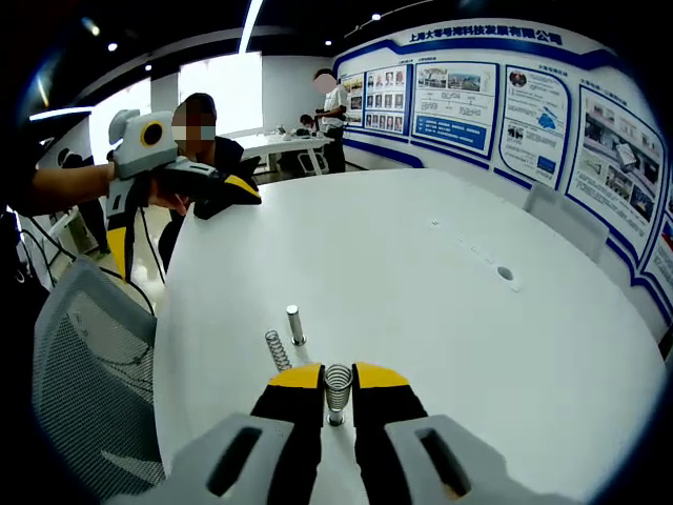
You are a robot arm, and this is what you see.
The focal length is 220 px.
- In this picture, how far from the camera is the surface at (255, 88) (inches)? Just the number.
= 122.5
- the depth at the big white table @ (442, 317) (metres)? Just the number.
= 0.274
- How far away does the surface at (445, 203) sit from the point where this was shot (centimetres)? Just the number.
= 61.8
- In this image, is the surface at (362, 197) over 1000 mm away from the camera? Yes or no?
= no
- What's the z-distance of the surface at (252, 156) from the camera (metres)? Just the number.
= 1.799
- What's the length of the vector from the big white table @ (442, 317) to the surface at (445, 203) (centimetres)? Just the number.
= 46.6
